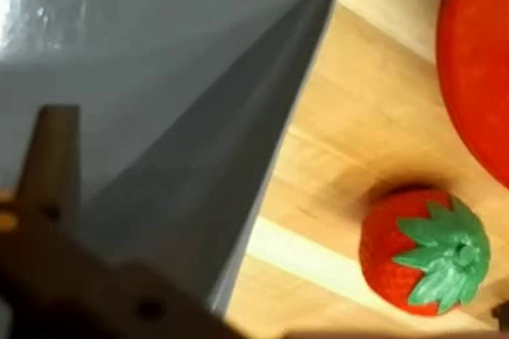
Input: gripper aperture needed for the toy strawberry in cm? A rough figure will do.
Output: 4 centimeters
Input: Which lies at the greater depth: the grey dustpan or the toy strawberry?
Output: the toy strawberry
